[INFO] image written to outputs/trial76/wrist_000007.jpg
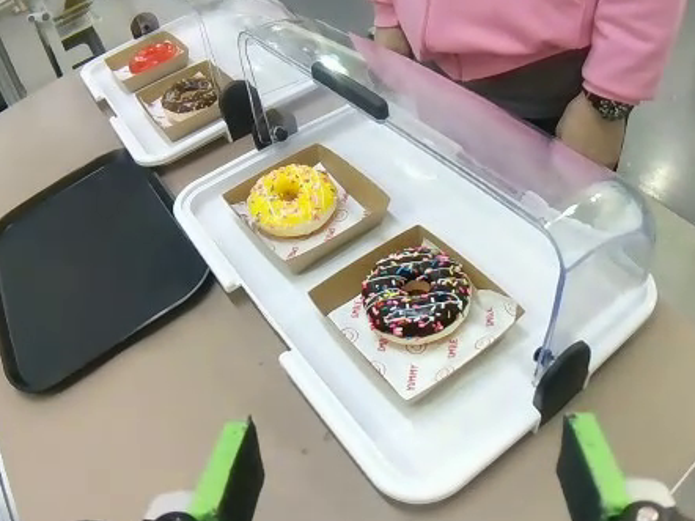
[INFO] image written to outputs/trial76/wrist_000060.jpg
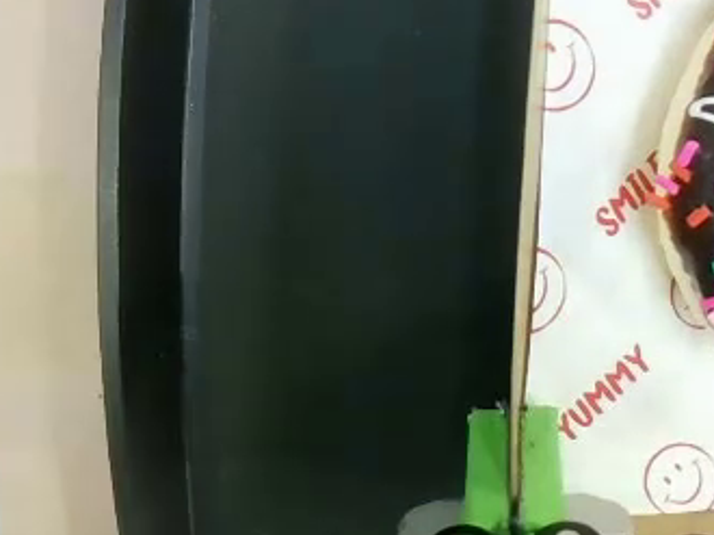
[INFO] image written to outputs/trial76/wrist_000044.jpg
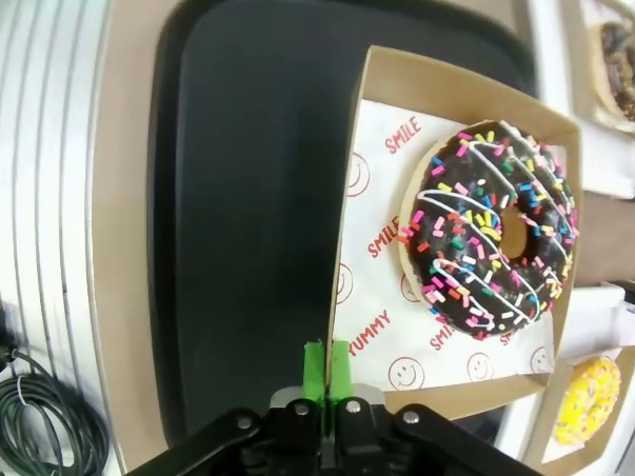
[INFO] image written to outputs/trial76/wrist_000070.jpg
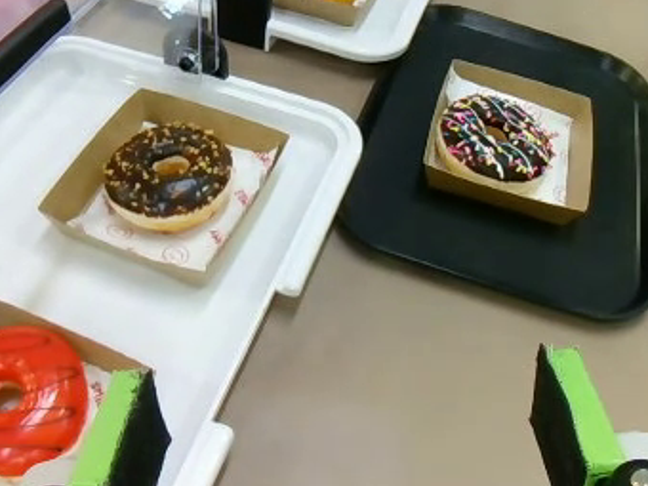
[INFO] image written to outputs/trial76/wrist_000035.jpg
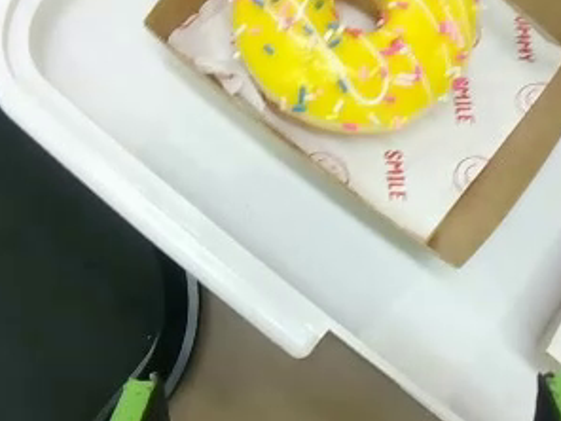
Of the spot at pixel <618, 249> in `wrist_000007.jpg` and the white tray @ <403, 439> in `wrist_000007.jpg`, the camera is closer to the spot at pixel <618, 249> in `wrist_000007.jpg`.
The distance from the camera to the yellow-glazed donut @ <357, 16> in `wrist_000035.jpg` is 26 cm.
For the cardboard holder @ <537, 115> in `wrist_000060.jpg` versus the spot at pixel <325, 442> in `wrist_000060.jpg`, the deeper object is the spot at pixel <325, 442> in `wrist_000060.jpg`.
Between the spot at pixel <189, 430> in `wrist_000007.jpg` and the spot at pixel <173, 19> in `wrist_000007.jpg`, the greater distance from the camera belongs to the spot at pixel <173, 19> in `wrist_000007.jpg`.
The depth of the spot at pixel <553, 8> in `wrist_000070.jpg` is 74 cm.
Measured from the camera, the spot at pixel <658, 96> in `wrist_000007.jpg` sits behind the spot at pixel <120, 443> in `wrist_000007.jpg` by 160 cm.
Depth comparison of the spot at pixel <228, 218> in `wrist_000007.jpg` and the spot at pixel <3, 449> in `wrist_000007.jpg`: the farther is the spot at pixel <228, 218> in `wrist_000007.jpg`.
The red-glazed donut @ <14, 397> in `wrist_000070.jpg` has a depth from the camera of 37 cm.
